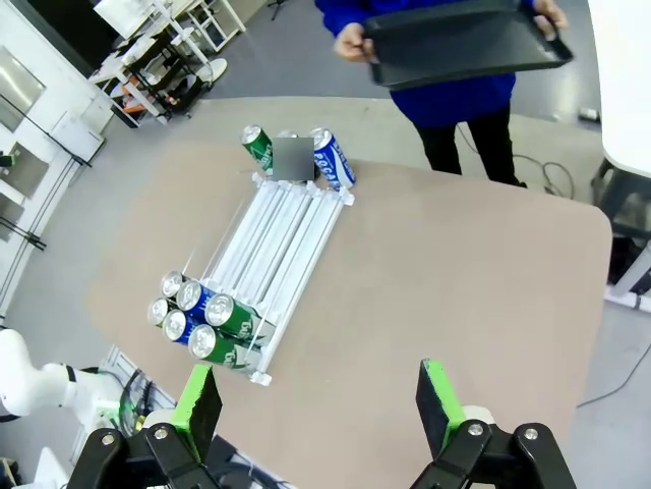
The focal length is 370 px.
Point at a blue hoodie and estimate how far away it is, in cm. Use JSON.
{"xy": [451, 102], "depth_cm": 83.6}
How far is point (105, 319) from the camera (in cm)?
86.1
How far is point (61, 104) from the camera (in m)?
2.994
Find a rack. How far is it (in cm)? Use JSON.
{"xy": [265, 264], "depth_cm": 70.7}
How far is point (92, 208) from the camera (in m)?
2.803
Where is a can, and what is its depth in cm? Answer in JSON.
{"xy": [256, 142], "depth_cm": 70.1}
